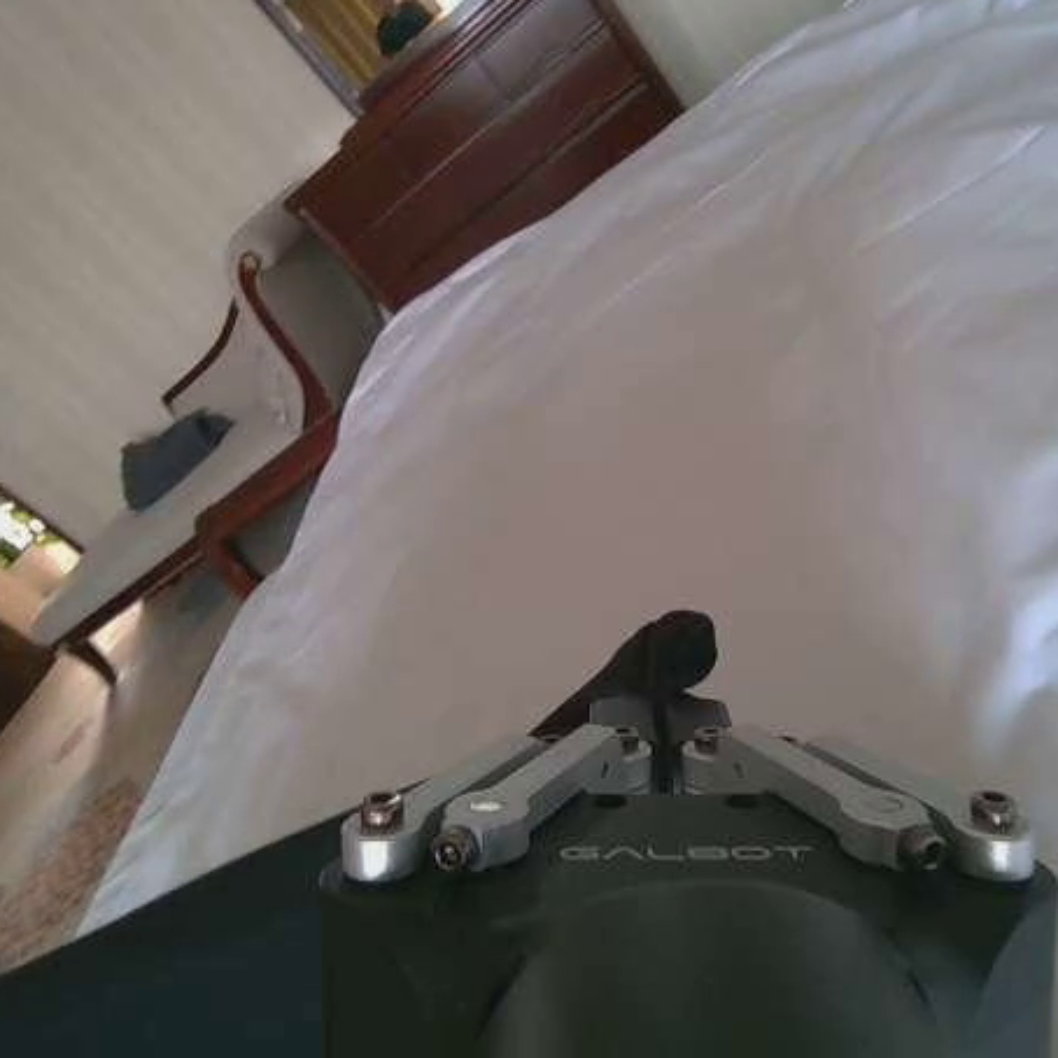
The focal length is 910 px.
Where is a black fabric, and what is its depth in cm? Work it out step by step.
Location: (157, 462)
Edge pixels: (125, 486), (215, 416)
Span in pixels = sqrt((215 - 125)**2 + (486 - 416)**2) = 114 px
Actual span ~ 43.3 cm
Depth = focal length * actual span / span in pixels = 910 * 43.3 / 114 = 345.6 cm
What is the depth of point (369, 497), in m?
0.955
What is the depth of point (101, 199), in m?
3.264
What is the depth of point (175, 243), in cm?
335.4
